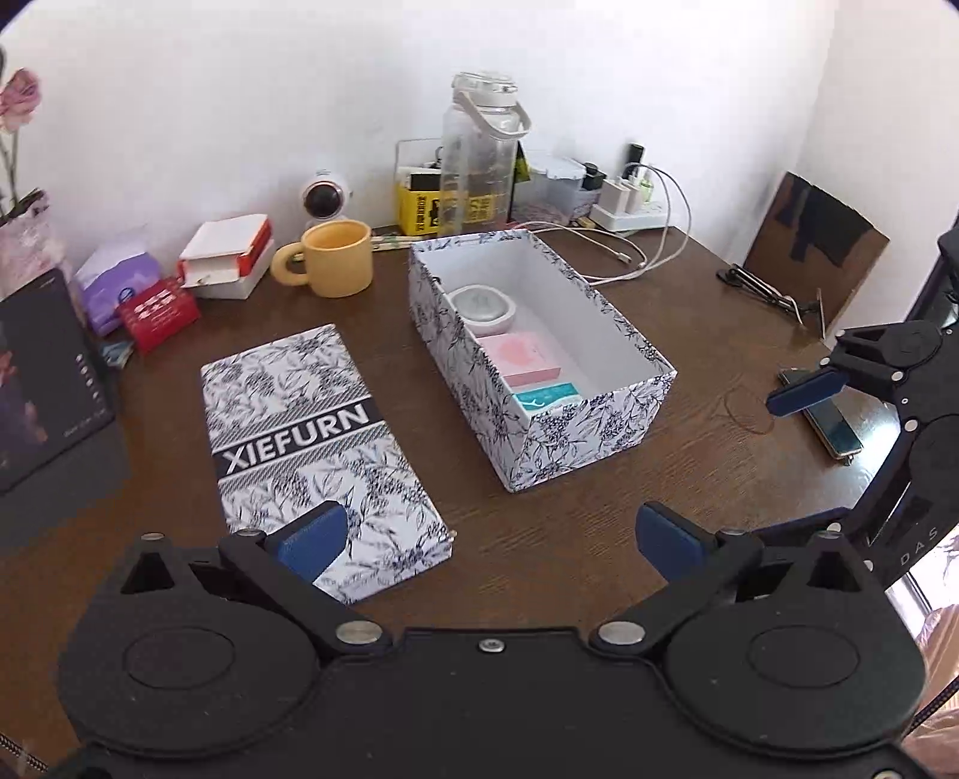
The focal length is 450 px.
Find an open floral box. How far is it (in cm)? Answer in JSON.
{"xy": [599, 419], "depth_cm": 35.5}
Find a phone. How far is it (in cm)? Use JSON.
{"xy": [830, 419], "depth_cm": 48.0}
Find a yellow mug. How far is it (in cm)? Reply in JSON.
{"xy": [335, 257], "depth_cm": 51.0}
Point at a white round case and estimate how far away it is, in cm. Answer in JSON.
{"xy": [482, 307], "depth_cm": 51.5}
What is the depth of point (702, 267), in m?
0.746
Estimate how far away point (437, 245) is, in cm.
48.4
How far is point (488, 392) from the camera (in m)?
0.364
